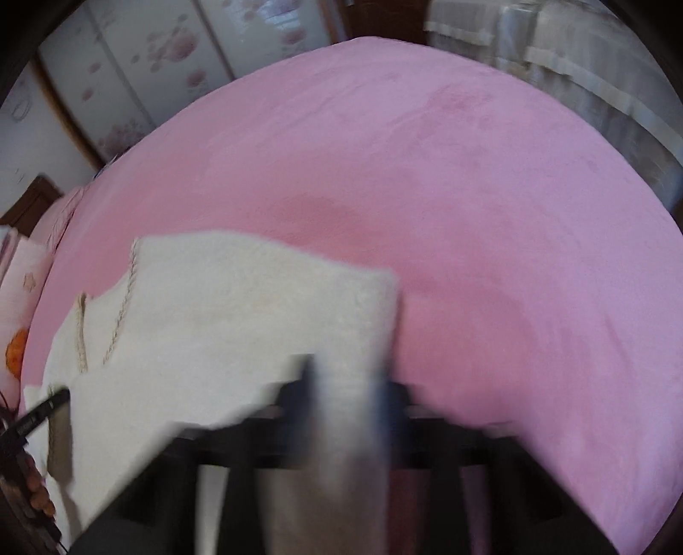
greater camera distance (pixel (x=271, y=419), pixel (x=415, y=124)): Pixel (x=415, y=124).
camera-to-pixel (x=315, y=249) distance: 16.3 centimeters.
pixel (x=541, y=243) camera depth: 12.3 centimeters.
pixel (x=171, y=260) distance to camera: 18.4 centimeters.
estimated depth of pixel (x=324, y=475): 9.3 centimeters.
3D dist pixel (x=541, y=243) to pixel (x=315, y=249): 14.3 centimeters.
